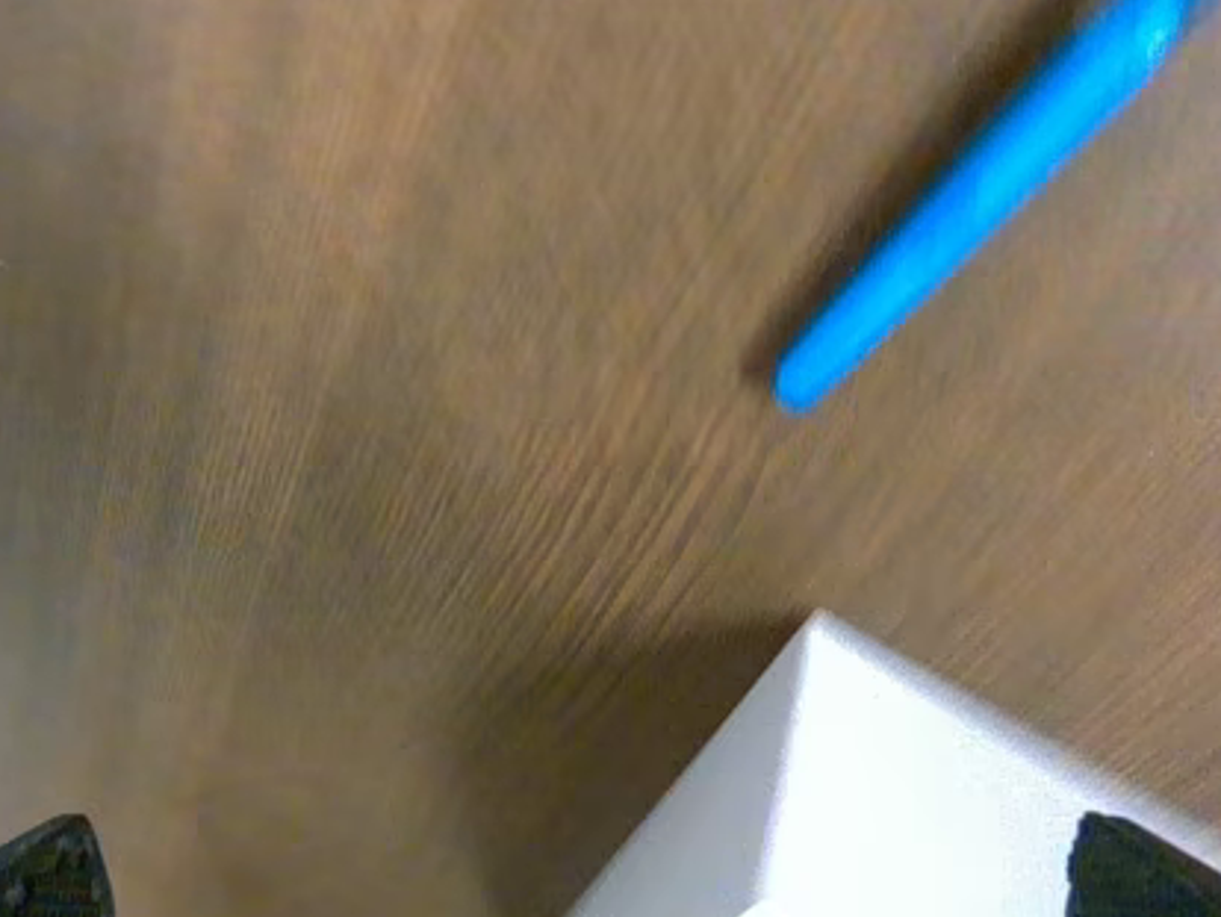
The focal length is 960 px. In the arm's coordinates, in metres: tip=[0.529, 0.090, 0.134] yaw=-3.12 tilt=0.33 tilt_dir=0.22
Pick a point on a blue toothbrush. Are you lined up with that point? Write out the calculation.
Blue toothbrush: at (1116, 51)
Spot straight below the gripper: (773, 397)
Offset right in the picture: about 0.050 m
Offset up in the picture: about 0.071 m
Picture right, in the arm's axes = (cos(yaw), sin(yaw)) = (cos(-3.12), sin(-3.12)) = (-1.000, -0.022)
Picture up, in the arm's axes = (-sin(yaw), cos(yaw)) = (0.022, -1.000)
Move = offset right * picture right + offset up * picture up = 0.050 * (-1.000, -0.022) + 0.071 * (0.022, -1.000) = (-0.048, -0.072) m
New position = tip + move = (0.529, 0.090) + (-0.048, -0.072) = (0.481, 0.018) m
Distance to move = sqrt((-0.048)^2 + (-0.072)^2) = 0.087 m
Lined up (within 0.02 m)? 0.087 >= 0.02, so no
